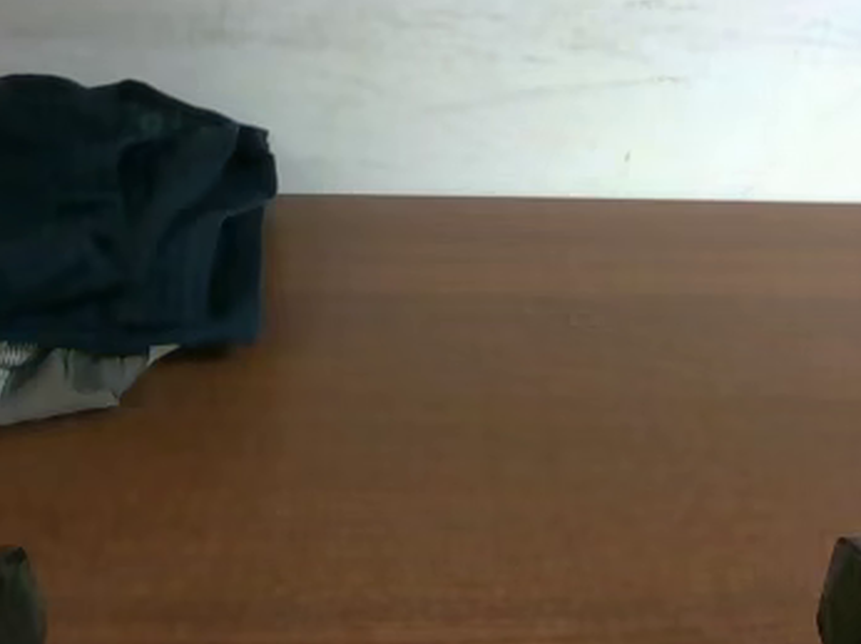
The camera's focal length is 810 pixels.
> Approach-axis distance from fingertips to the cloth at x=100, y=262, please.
The forward offset of the cloth at x=100, y=262 from the gripper's fingertips along the tool axis is 27.0cm.
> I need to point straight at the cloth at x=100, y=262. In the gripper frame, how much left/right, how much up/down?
The in-plane displacement from the gripper axis to the cloth at x=100, y=262 amounts to 15.5cm left and 7.5cm down.
